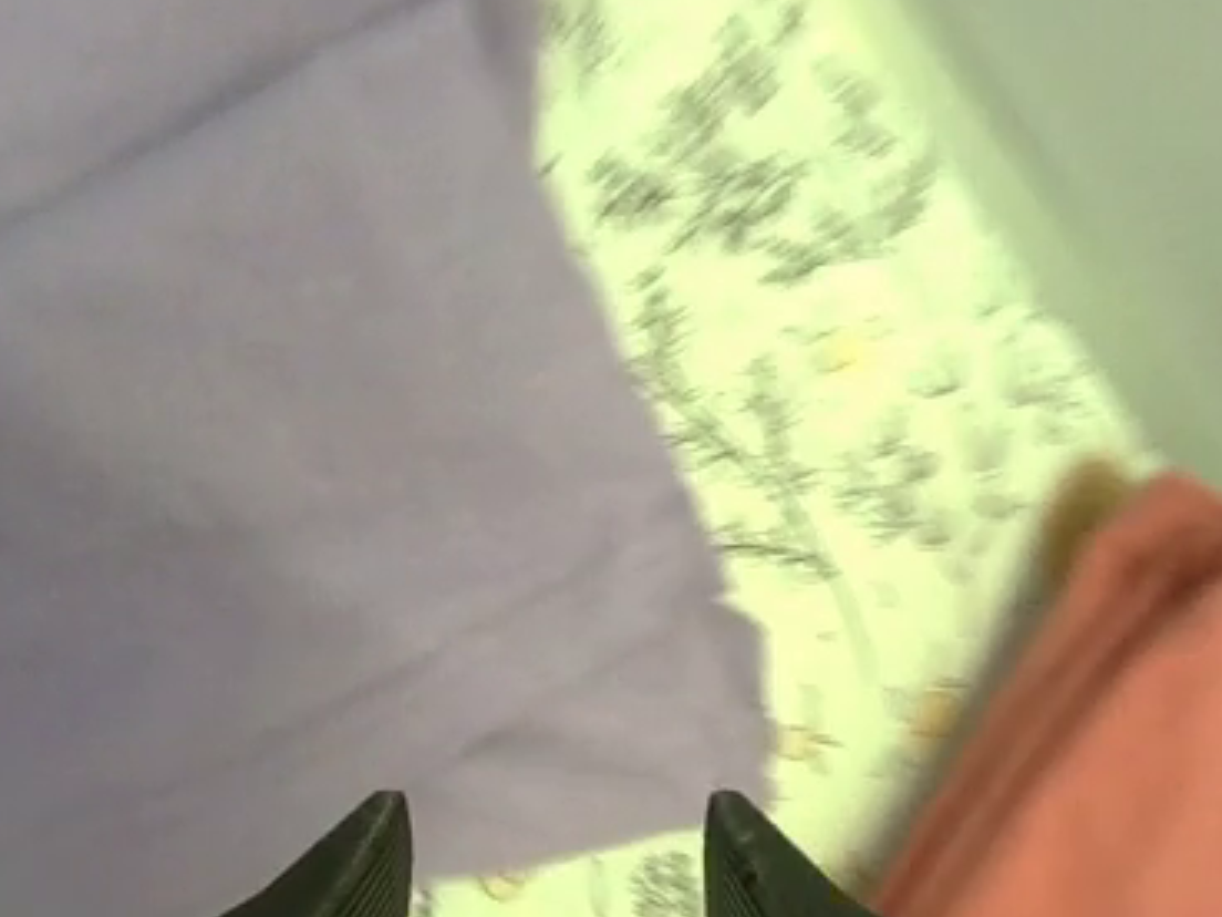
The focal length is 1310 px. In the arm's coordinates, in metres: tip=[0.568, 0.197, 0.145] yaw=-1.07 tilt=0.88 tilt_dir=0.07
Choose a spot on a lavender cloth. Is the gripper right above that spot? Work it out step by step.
Lavender cloth: at (81, 446)
Going straight down, the gripper lands at: (296, 699)
Offset right in the picture ≈ -0.039 m
Offset up in the picture ≈ 0.046 m
Picture right, in the arm's axes = (cos(yaw), sin(yaw)) = (cos(-1.07), sin(-1.07)) = (0.480, -0.877)
Picture up, in the arm's axes = (-sin(yaw), cos(yaw)) = (0.877, 0.480)
Move = offset right × picture right + offset up × picture up = -0.039 × (0.480, -0.877) + 0.046 × (0.877, 0.480) = (0.022, 0.056) m
New position = tip + move = (0.568, 0.197) + (0.022, 0.056) = (0.590, 0.253) m
Distance to move = √(0.022² + 0.056²) = 0.060 m
Lined up (within 0.02 m)? 0.060 ≥ 0.02, so no
